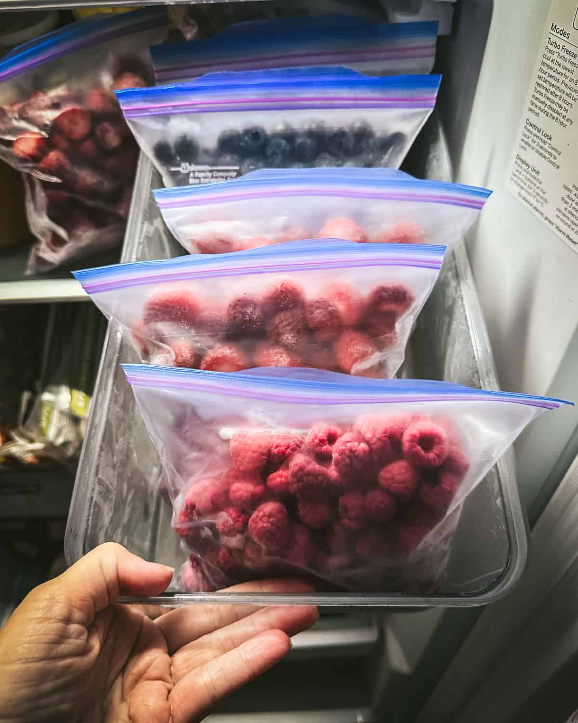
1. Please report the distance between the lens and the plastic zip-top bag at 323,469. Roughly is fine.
The camera is 31 cm from the plastic zip-top bag at 323,469.
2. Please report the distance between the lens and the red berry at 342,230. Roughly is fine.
The camera is 37 cm from the red berry at 342,230.
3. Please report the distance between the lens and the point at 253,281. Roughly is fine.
The camera is 35 cm from the point at 253,281.
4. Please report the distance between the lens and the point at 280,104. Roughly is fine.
The camera is 39 cm from the point at 280,104.
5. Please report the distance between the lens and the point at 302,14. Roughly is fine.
The camera is 43 cm from the point at 302,14.
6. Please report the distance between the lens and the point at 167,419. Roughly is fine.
The camera is 33 cm from the point at 167,419.
